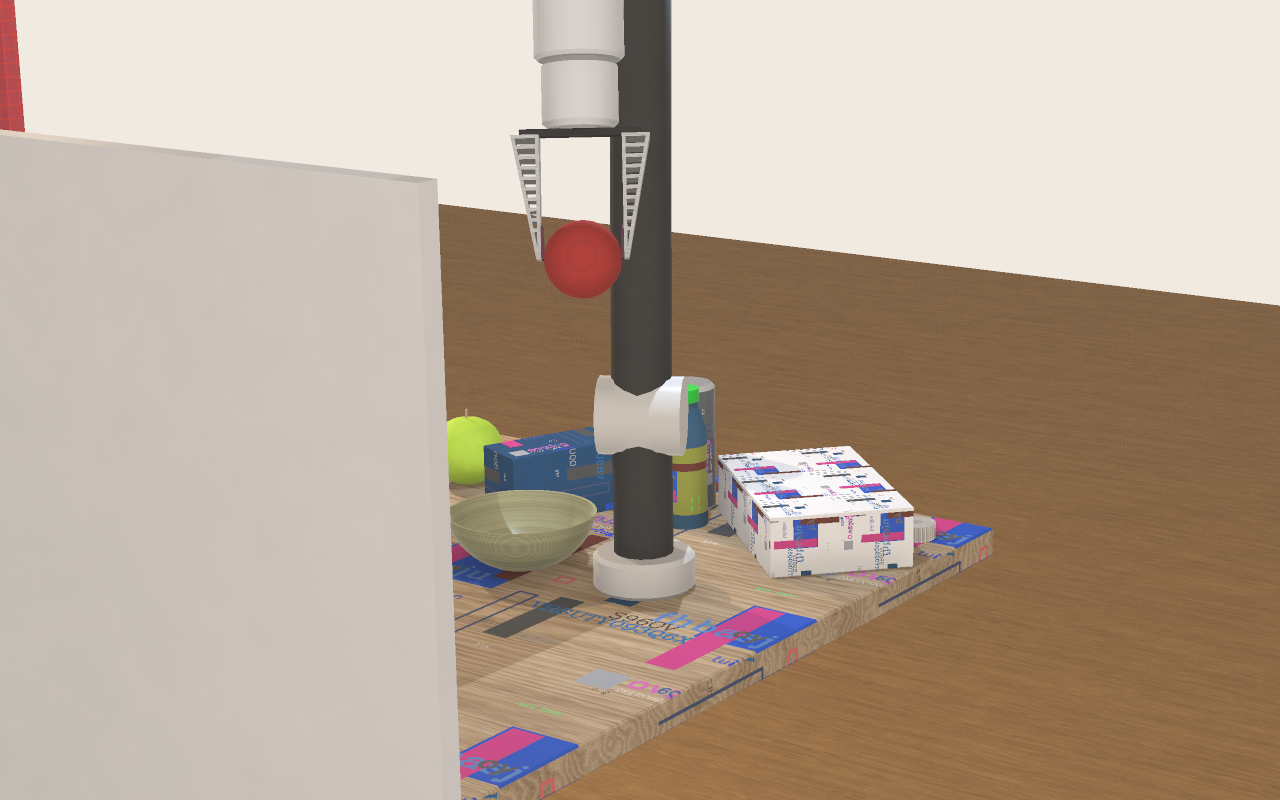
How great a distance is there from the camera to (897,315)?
22.328 feet

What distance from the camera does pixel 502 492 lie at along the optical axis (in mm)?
2431

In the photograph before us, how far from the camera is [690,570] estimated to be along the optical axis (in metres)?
2.276

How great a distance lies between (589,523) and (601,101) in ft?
1.908

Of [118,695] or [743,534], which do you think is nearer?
[118,695]

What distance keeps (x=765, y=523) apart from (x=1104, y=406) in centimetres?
364.0

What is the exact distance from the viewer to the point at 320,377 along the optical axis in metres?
1.770

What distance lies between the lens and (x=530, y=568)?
2336 mm

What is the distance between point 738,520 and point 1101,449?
124.84 inches

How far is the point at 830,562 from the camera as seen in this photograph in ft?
7.624

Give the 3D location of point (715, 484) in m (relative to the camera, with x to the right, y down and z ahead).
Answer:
(0.078, 0.087, 2.531)

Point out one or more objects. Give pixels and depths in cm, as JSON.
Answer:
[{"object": "bowl", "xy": [522, 518], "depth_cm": 243.1}]

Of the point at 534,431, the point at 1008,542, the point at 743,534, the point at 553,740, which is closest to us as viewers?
the point at 553,740

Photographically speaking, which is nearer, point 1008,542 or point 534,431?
point 1008,542

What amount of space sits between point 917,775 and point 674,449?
1.641 meters

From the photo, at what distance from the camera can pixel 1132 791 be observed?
12.036 feet

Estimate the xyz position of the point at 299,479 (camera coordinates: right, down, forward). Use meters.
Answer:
(-0.251, 0.059, 1.806)

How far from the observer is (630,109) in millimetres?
2192
